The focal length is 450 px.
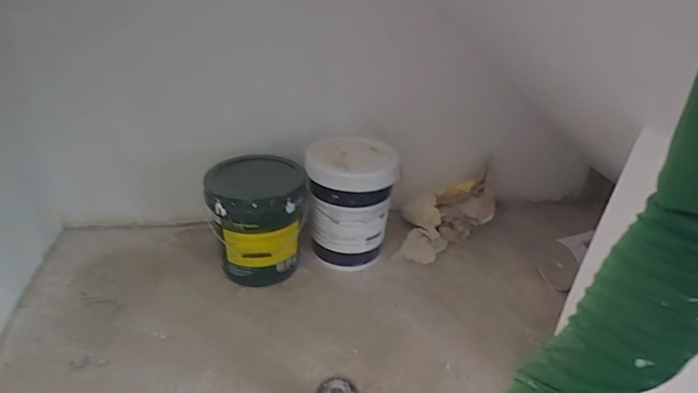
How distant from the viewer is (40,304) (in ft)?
4.230

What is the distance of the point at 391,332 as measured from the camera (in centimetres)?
131.5

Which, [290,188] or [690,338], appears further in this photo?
[290,188]

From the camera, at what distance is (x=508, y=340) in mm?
1297

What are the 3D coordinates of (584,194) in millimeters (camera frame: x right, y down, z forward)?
(1017, -10, 1923)

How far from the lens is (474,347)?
1.274 metres

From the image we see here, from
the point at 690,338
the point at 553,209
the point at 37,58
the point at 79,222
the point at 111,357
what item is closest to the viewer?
the point at 690,338

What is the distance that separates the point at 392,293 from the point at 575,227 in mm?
907

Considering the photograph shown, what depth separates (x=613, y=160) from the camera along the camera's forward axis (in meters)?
1.865

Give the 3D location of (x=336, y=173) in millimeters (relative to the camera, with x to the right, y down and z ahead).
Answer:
(-37, -68, 1330)

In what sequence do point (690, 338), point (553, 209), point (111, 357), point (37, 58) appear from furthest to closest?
point (553, 209), point (111, 357), point (37, 58), point (690, 338)

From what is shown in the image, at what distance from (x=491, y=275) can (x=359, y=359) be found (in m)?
0.563

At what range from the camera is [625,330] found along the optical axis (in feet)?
1.201

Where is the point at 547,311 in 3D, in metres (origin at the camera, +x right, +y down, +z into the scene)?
(0.606, 0.351, 1.360)

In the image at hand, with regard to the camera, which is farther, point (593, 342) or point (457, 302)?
point (457, 302)

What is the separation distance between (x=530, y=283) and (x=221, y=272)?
1014mm

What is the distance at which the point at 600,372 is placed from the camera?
1.199 feet

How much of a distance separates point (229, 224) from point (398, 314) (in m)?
0.581

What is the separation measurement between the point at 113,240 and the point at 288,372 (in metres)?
0.857

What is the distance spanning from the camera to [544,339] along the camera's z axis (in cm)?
129.9

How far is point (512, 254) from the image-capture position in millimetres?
1594

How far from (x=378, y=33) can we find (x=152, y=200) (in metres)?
1.187

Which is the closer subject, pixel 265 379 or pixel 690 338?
pixel 690 338
